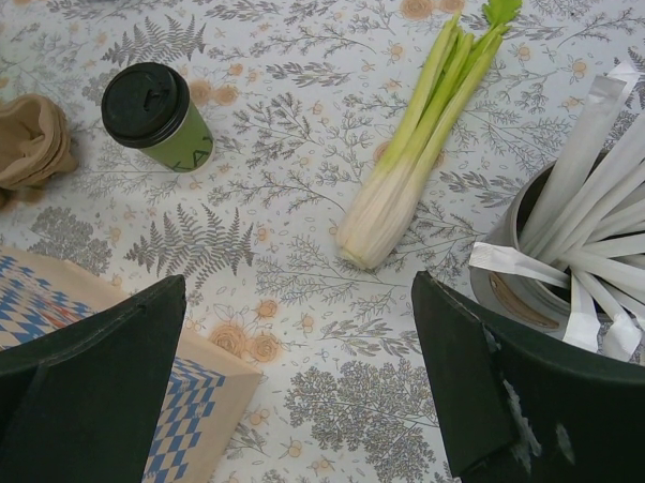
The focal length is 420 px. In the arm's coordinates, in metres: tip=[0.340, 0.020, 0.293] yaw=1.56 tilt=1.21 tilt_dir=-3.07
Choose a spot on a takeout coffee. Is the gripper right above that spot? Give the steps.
Takeout coffee: at (158, 117)
Spot straight below the gripper: (359, 340)
Offset right in the image ≈ -0.169 m
Offset up in the image ≈ 0.193 m
Image right, in the arm's axes = (cos(yaw), sin(yaw)) = (cos(1.56), sin(1.56)) = (0.011, 1.000)
Image up, in the arm's axes = (-sin(yaw), cos(yaw)) = (-1.000, 0.011)
Move = offset right · image right + offset up · image up = -0.169 · (0.011, 1.000) + 0.193 · (-1.000, 0.011) = (-0.195, -0.167) m
New position = tip + move = (0.340, 0.020) + (-0.195, -0.167) = (0.145, -0.147) m
Length of the move = √((-0.195)² + (-0.167)²) = 0.257 m
Lined up (within 0.02 m)? 0.257 ≥ 0.02, so no
